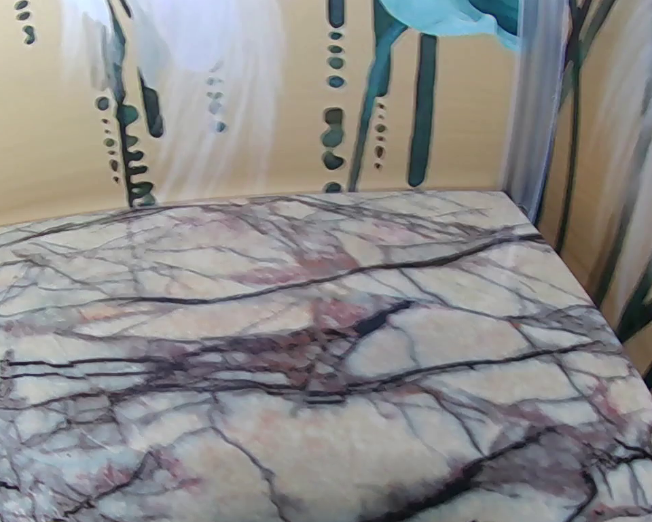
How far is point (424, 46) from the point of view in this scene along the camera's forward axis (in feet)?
1.280

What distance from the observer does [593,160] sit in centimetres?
36.1

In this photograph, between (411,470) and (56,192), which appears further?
(56,192)

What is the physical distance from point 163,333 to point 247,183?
217 mm

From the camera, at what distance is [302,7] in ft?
1.169

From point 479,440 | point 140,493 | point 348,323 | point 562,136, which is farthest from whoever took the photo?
point 562,136

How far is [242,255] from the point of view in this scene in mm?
339

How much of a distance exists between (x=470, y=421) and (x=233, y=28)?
35.5cm

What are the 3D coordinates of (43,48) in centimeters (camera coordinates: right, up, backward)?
(-25.3, 20.7, -32.6)

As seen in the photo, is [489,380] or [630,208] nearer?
[489,380]

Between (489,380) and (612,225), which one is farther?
(612,225)

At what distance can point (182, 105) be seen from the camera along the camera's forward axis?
39.0cm

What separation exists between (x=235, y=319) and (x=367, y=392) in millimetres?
97

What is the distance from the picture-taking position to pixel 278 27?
0.364m

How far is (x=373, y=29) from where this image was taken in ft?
1.236

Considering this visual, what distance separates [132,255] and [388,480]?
0.257 metres

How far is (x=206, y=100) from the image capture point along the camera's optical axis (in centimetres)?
39.1

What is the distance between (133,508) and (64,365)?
0.369ft

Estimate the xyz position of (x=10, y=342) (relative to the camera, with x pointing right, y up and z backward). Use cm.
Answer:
(-21.4, -5.2, -25.3)

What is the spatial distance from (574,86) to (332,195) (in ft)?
0.893

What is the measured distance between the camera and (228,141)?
418 millimetres

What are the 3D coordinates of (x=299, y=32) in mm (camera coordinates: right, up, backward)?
(-18, 205, -369)

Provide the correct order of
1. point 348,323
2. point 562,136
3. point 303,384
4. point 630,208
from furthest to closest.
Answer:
point 562,136 > point 630,208 > point 348,323 > point 303,384
